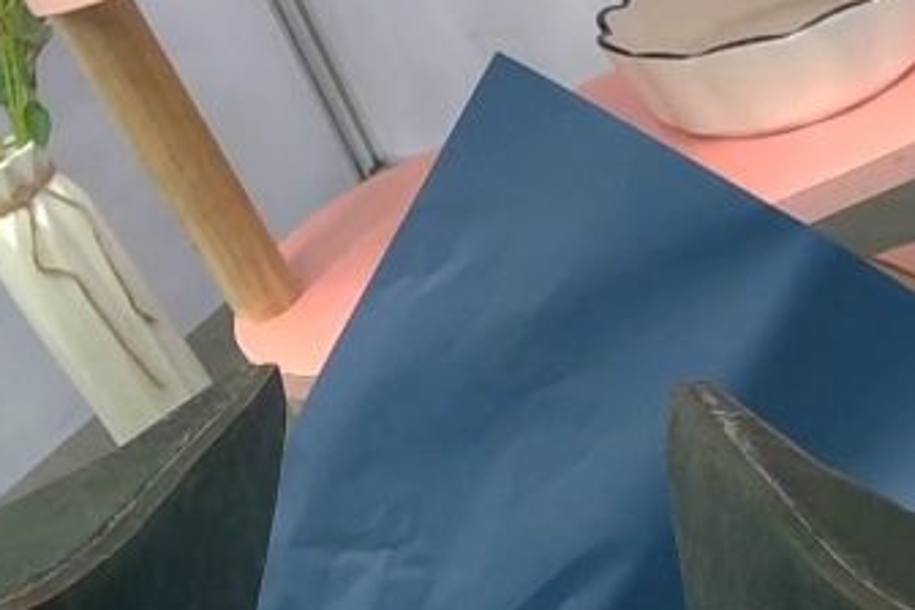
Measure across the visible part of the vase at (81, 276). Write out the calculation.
Real size: about 7.6 cm
Opposite edges: (24, 316), (121, 250)
Apparent size = sqrt((121 - 24)^2 + (316 - 250)^2) = 117 px
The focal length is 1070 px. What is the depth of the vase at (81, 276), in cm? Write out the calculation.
Distance from the camera = focal length * real size / apparent size = 1070 * 7.6 / 117 = 69.5 cm
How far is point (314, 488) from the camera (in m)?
0.391
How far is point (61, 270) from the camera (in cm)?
69.7
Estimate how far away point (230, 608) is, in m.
0.121
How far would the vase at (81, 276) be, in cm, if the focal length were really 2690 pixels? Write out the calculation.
Distance from the camera = focal length * real size / apparent size = 2690 * 7.6 / 117 = 174.7 cm
